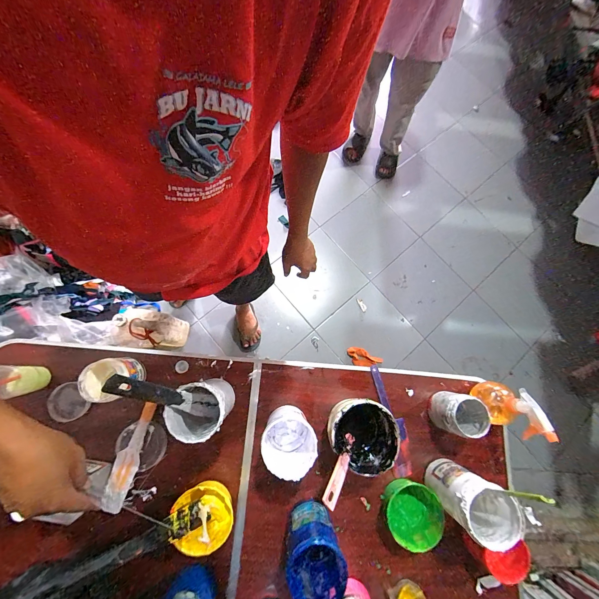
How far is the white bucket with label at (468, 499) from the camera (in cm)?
53.6
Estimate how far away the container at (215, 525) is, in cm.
54.0
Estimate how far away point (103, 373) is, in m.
0.536
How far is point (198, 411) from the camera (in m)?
0.504
